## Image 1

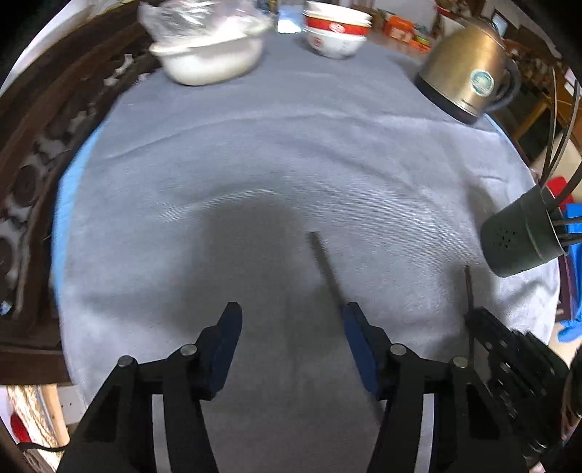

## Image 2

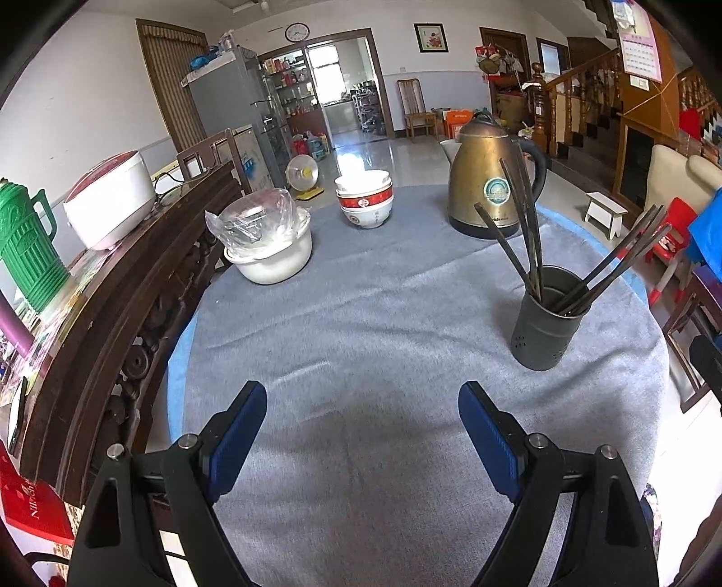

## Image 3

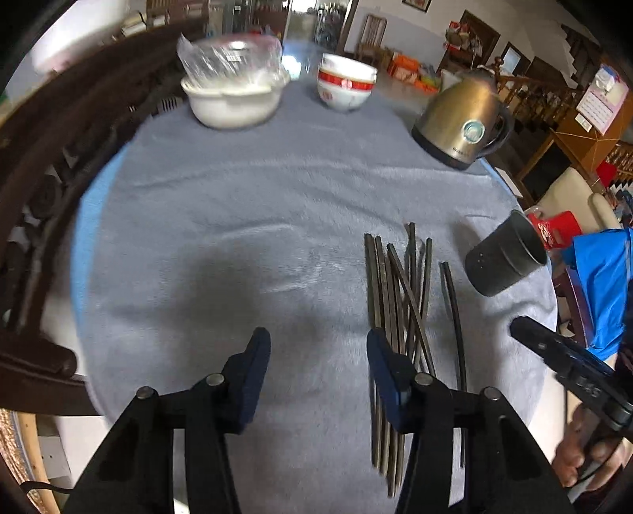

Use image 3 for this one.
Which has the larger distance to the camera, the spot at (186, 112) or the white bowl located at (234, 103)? the spot at (186, 112)
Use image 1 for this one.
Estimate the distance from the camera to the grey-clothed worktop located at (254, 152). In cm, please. approx. 20 cm
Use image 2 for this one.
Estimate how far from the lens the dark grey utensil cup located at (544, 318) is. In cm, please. approx. 23 cm
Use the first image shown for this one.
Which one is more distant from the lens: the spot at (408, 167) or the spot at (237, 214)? the spot at (408, 167)
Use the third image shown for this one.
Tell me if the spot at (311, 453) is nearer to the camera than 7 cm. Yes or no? no
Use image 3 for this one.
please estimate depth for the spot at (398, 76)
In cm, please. approx. 276 cm
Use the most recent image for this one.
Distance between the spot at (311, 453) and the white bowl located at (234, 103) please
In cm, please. approx. 44 cm
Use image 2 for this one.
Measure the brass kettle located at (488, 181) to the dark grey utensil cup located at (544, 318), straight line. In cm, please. approx. 29 cm
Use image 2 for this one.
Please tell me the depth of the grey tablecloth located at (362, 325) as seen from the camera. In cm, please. approx. 39 cm
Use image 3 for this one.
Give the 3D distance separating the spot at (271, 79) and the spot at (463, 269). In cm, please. approx. 39 cm
